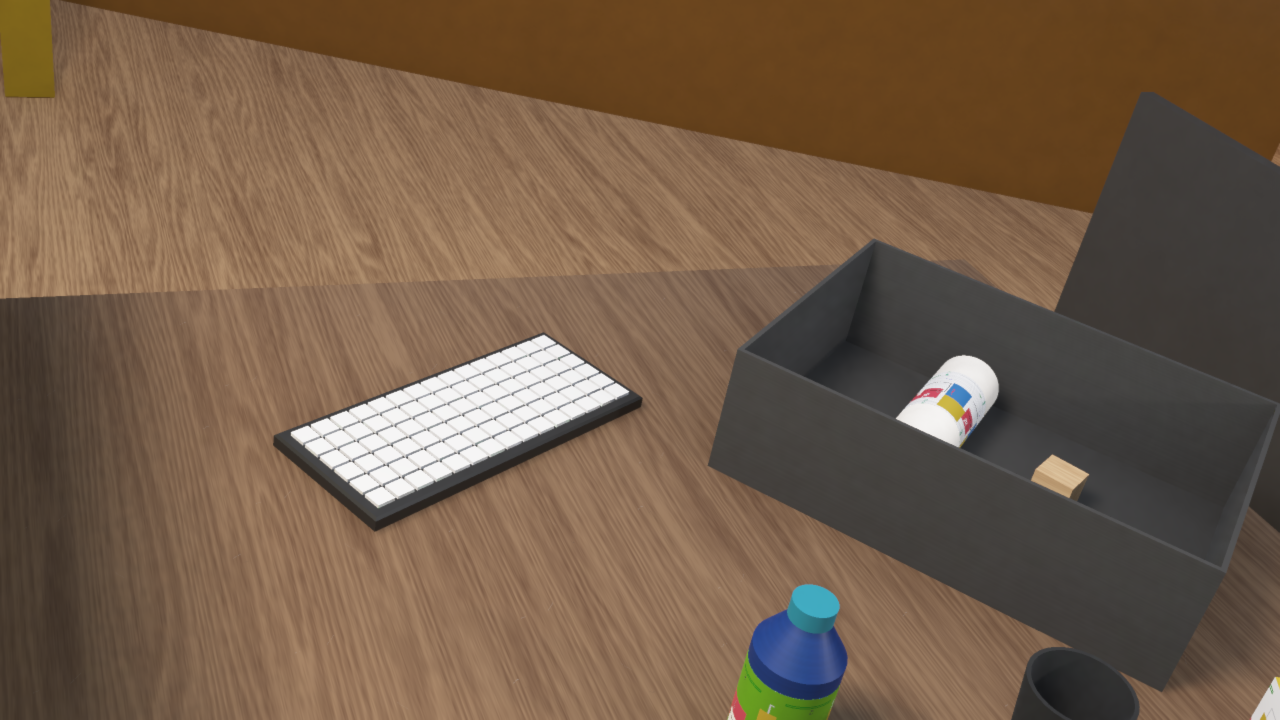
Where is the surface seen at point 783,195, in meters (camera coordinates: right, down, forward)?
(0.390, -0.447, 3.623)

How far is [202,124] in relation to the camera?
131.74 inches

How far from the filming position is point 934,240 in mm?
3550

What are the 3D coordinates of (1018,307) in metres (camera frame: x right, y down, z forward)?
(0.360, -0.050, 1.270)

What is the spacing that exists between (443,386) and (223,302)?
0.798ft

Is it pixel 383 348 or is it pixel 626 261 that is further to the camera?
pixel 626 261

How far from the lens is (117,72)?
11.552 ft

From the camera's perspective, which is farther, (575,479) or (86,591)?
(575,479)

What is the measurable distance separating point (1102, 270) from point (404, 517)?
1.020m

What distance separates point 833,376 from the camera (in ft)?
4.315

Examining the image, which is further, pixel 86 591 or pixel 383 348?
pixel 383 348

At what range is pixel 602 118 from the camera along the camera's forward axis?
3.859 meters

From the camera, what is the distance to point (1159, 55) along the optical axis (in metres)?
3.663

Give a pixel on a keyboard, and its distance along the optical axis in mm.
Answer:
(454,428), 1107 mm

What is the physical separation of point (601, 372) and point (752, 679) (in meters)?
0.442

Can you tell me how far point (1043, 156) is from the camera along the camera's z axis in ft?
12.603

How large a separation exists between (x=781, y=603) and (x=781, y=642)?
0.643 ft

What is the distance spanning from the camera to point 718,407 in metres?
1.236
